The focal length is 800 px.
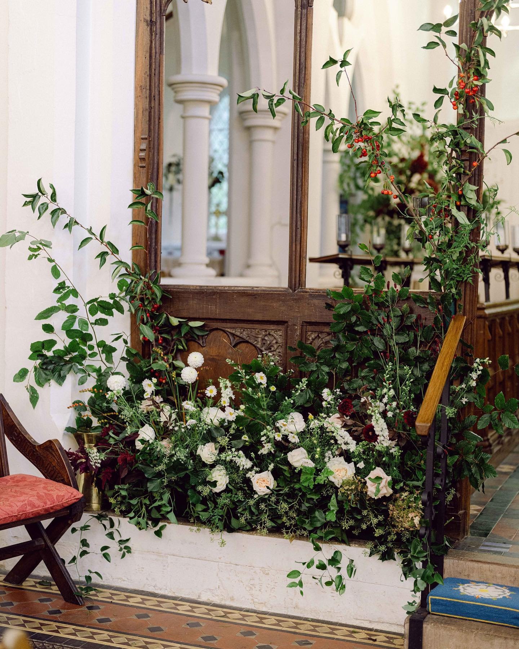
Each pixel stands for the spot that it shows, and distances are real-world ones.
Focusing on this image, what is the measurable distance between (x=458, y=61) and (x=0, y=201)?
244 centimetres

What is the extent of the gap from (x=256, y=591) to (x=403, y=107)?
2332 millimetres

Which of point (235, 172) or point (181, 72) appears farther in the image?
point (235, 172)

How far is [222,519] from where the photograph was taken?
3.69m

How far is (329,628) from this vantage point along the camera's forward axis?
11.2 feet

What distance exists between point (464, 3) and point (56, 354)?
2.64 m

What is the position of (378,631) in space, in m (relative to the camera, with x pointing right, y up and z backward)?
(0.51, -1.31, -3.40)

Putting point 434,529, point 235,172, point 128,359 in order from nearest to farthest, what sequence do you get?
point 434,529
point 128,359
point 235,172

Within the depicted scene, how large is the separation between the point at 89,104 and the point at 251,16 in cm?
314

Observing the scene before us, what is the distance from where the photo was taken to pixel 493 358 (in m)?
5.57

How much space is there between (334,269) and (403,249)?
1278 millimetres

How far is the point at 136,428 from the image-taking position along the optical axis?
3930 millimetres

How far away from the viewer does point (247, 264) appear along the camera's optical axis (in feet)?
25.4

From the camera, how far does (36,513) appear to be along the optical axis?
3391mm

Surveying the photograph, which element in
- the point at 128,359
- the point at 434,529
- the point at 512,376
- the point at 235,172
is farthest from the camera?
the point at 235,172

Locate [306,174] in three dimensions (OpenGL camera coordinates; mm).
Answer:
(243, 766, -4082)

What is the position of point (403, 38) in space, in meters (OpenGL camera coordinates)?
(1.80, 3.56, -9.93)

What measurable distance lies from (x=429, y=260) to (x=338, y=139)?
27.5 inches

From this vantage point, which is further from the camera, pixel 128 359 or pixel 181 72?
pixel 181 72

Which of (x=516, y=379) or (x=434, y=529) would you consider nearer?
(x=434, y=529)

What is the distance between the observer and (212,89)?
6570 mm

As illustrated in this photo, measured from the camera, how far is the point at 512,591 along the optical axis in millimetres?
3141

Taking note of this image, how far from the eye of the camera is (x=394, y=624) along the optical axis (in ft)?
11.2
